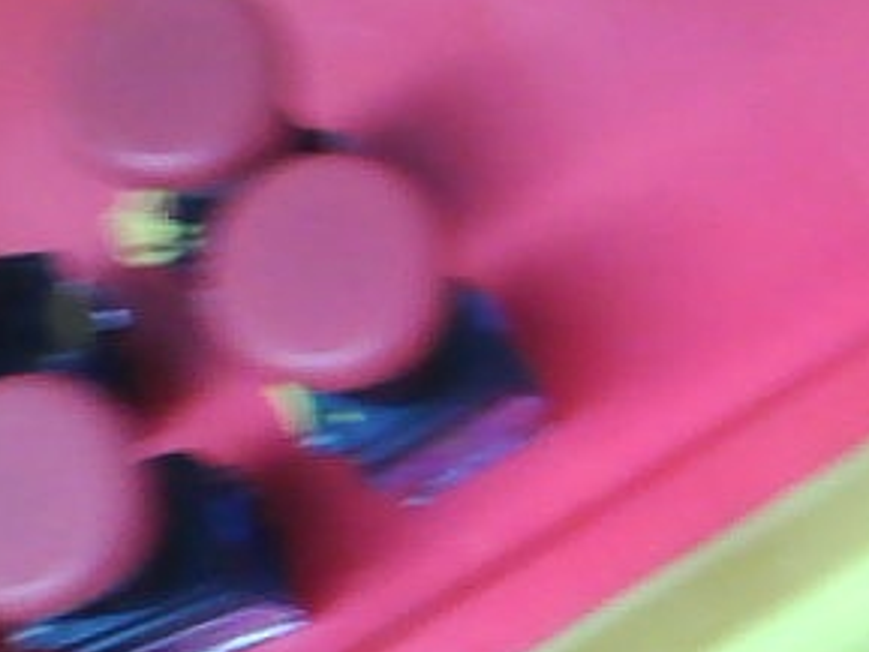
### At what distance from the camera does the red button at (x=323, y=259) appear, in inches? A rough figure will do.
Approximately 9 inches.

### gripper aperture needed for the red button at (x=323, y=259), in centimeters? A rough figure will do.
Approximately 4 centimeters.

